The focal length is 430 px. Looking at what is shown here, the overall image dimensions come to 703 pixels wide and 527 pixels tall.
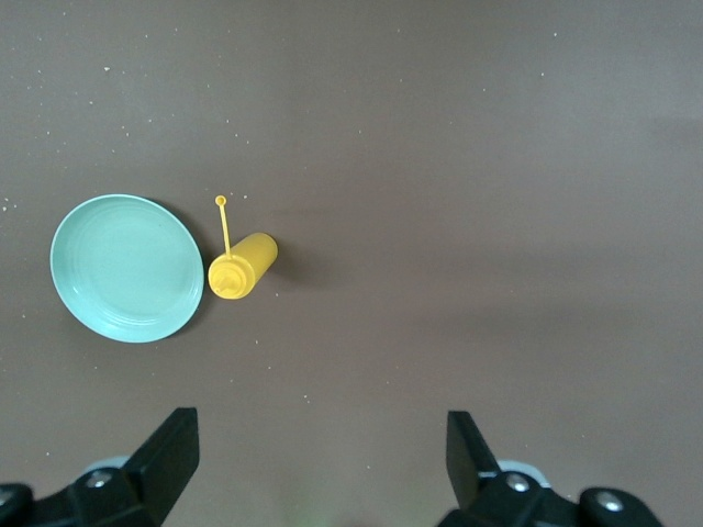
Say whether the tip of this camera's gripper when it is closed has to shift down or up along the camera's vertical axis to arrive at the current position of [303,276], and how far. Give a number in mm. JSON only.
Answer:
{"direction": "up", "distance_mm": 45}

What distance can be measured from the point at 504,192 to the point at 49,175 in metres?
0.588

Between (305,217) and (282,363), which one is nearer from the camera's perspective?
(305,217)

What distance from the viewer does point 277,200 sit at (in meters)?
0.551

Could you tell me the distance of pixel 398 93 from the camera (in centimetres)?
52.2

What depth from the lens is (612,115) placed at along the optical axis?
0.528 m

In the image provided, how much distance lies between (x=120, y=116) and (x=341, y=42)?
289 millimetres

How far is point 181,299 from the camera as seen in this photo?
1.870 feet

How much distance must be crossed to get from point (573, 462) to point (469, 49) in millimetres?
609

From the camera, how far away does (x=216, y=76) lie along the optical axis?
516 millimetres

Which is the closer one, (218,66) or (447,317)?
(218,66)

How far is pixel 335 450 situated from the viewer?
637 millimetres

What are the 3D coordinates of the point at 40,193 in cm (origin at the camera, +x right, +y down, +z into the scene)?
(-41.0, -9.3, 54.9)

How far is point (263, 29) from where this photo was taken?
1.654 feet

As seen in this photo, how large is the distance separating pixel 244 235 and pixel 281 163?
0.352 feet

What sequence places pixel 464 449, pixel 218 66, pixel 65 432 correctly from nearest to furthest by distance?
1. pixel 464 449
2. pixel 218 66
3. pixel 65 432

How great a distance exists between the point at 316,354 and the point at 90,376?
1.085 ft

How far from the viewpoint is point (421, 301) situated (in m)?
0.583

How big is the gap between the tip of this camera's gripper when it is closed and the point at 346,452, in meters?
0.524

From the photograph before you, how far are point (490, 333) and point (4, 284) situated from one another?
0.674 m

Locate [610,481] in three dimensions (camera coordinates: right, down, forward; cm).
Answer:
(39.4, 33.3, 64.9)

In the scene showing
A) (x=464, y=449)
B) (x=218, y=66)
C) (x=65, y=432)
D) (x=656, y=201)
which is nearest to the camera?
(x=464, y=449)

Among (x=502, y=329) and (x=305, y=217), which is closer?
(x=305, y=217)

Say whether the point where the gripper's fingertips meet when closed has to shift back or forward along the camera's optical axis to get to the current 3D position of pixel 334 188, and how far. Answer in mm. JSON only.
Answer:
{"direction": "forward", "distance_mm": 384}

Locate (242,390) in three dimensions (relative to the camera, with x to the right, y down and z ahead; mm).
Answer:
(-162, 181, 615)

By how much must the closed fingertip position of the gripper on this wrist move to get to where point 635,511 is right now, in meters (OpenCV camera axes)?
(0.072, -0.006, -0.072)

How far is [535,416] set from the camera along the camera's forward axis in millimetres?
623
